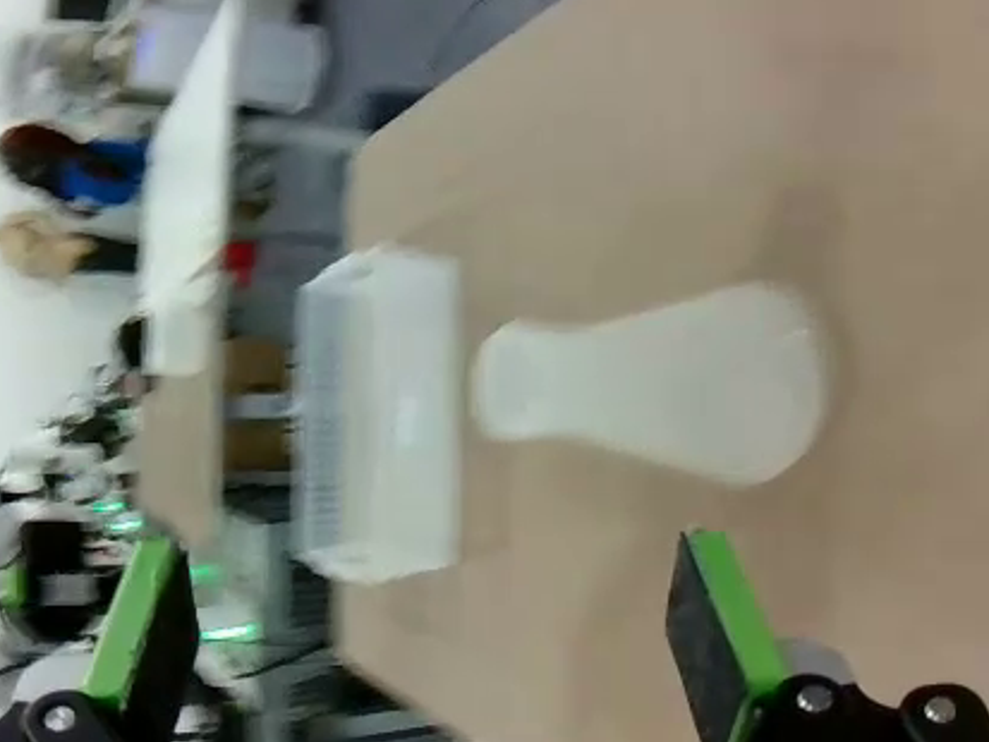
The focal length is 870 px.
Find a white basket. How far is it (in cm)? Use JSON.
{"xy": [408, 367], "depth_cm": 72.8}
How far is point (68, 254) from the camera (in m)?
3.987
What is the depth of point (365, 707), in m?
2.176
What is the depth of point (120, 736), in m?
0.094
